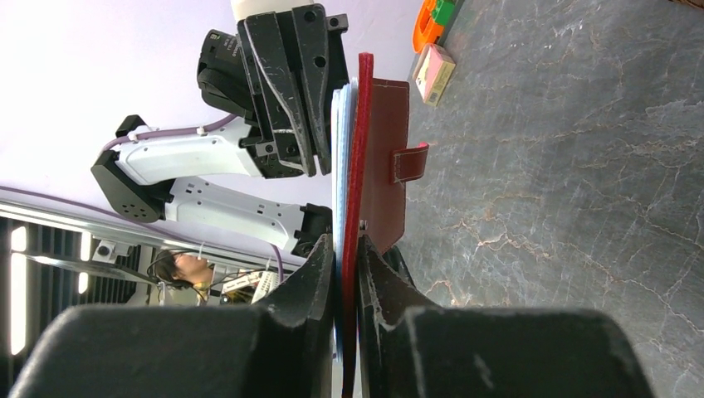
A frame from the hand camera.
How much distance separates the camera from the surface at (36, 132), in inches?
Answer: ~30.7 inches
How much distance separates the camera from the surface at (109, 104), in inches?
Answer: ~30.4 inches
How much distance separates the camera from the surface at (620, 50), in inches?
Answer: ~9.0 inches
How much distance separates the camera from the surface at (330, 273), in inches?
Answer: ~4.0 inches
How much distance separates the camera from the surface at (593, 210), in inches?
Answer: ~8.6 inches
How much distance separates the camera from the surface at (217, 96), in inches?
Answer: ~13.7 inches
